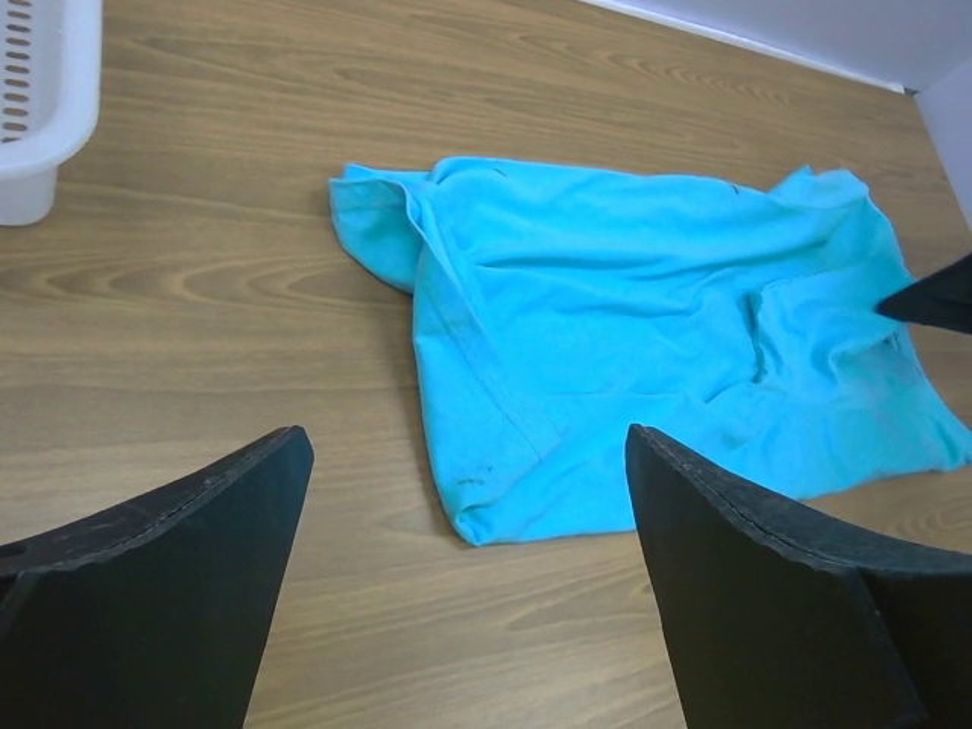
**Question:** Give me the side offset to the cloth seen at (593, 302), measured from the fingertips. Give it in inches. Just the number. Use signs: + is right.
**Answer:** +3.2

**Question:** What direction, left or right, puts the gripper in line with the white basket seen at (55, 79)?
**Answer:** left

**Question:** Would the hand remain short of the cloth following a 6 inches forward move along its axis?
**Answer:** Yes.

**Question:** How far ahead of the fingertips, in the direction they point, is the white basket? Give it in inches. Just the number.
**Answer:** 6.8

